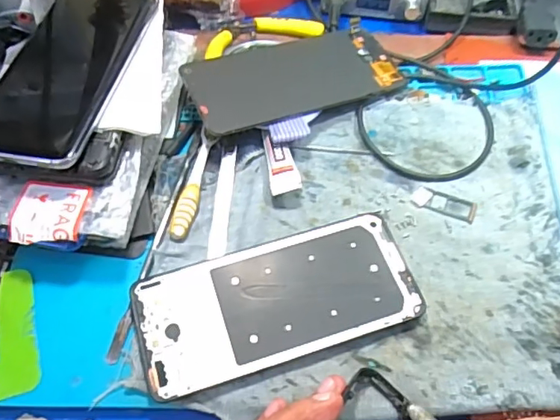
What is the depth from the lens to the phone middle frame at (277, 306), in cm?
30.4
